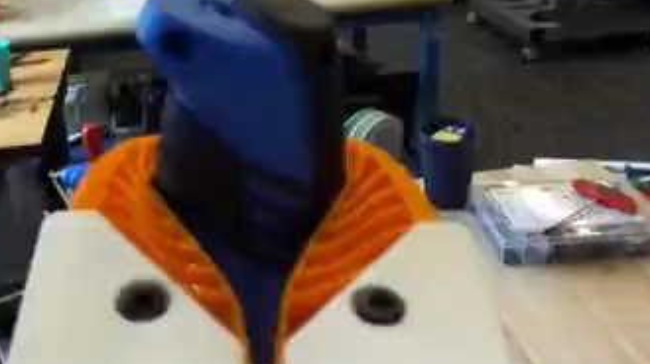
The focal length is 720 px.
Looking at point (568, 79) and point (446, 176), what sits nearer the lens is point (446, 176).
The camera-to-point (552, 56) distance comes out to 378 centimeters.
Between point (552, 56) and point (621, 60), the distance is 31 centimeters.
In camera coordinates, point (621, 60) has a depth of 369 centimeters.
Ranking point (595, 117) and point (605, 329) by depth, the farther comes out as point (595, 117).
